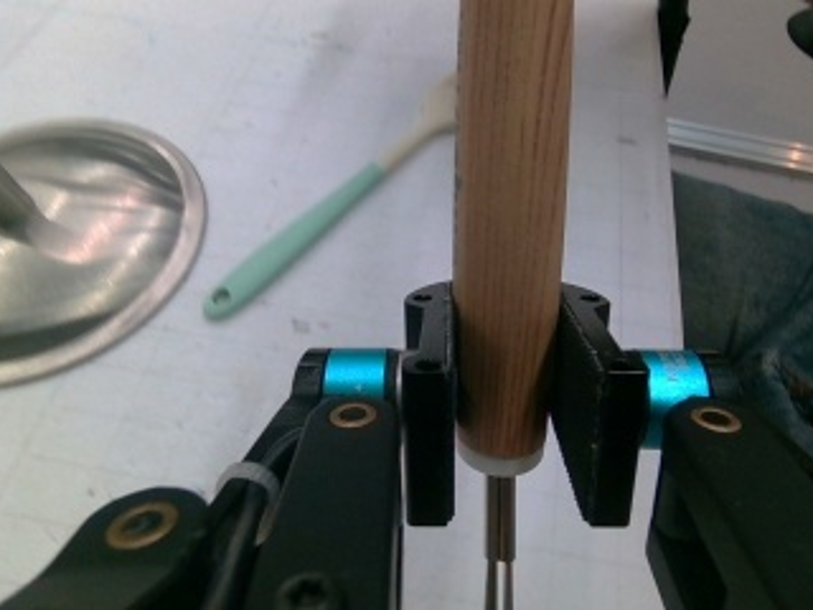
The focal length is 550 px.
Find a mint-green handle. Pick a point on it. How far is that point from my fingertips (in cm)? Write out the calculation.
Where the fingertips would meet: at (496, 340), depth ~ 11.4 cm
Mint-green handle: at (275, 255), depth ~ 24.7 cm
Forward = object depth - fingertip depth = 24.7 - 11.4 = 13.3 cm
Right of the fingertips ~ -8.8 cm
Down from the fingertips ~ -2.9 cm
Total distance = sqrt(forward**2 + right**2 + down**2) = sqrt(13.3**2 + (-8.8)**2 + (-2.9)**2) = 16.2 cm
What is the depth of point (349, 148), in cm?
28.9
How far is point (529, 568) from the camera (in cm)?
19.1
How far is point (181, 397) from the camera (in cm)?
21.7
